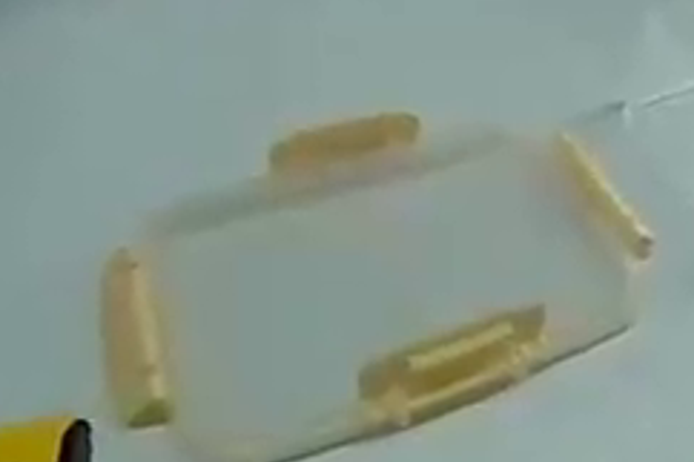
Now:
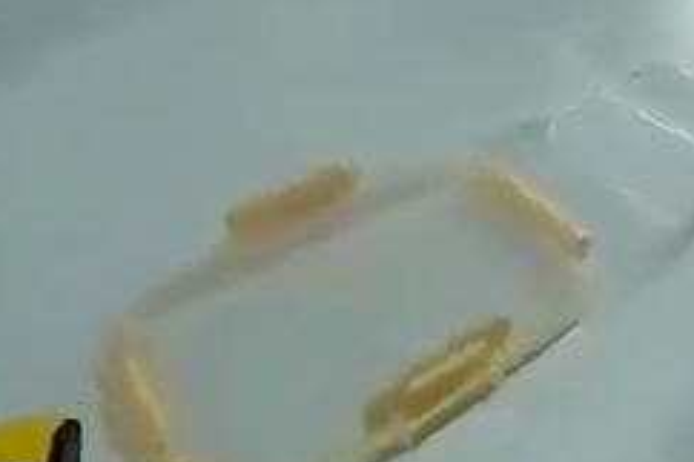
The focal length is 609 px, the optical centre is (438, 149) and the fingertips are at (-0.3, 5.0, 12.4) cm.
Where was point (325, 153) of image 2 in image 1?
[391, 103]
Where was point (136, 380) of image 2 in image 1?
[139, 293]
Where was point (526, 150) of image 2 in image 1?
[602, 132]
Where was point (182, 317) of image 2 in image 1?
[205, 239]
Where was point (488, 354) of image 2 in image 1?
[513, 343]
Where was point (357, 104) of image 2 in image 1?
[435, 57]
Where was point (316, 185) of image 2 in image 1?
[369, 126]
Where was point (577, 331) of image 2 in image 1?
[625, 337]
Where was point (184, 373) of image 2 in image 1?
[192, 298]
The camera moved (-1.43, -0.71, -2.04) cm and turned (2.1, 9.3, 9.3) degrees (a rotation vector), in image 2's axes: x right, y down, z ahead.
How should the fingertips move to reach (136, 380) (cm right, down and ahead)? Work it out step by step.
In image 1: (139, 293)
Lens distortion: too large to triangulate
Estimated depth ≈ 20.0 cm
Right of the camera ≈ -11.5 cm
Down from the camera ≈ 8.8 cm
From the fingertips = (right, down, depth) − fingertips = (-11.5, 8.8, 20.0) − (-0.3, 5.0, 12.4) = (-11.2, 3.8, 7.6) cm
If I closed now, would that point be between the fingertips? no
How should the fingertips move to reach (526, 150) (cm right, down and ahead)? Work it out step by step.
In image 1: (602, 132)
Lens distortion: too large to triangulate
Estimated depth ≈ 32.2 cm
Right of the camera = (x − centre x) × depth ÷ focal length = (526 − 438) × 32.2 ÷ 609 = 4.7 cm
Down from the camera = (y − centre y) × depth ÷ focal length = (150 − 149) × 32.2 ÷ 609 = 0.1 cm
From the fingertips = (right, down, depth) − fingertips = (4.7, 0.1, 32.2) − (-0.3, 5.0, 12.4) = (5.0, -4.9, 19.8) cm
If I closed now, would that point be between the fingertips? no
